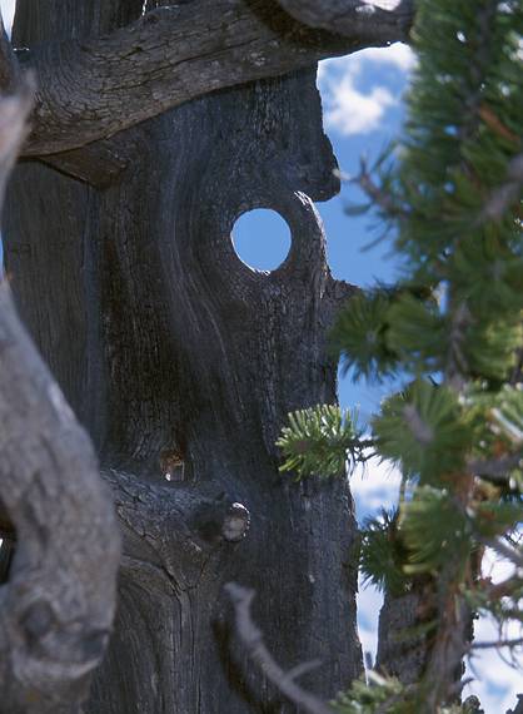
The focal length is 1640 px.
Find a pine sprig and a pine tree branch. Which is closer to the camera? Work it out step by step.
Pine sprig: at (322, 442), depth ≈ 202.5 cm
Pine tree branch: at (267, 658), depth ≈ 171.8 cm
Compare the depths: 171.8 < 202.5
Answer: pine tree branch
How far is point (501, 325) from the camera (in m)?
1.643
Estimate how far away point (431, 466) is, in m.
1.623
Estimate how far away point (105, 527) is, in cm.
158.7
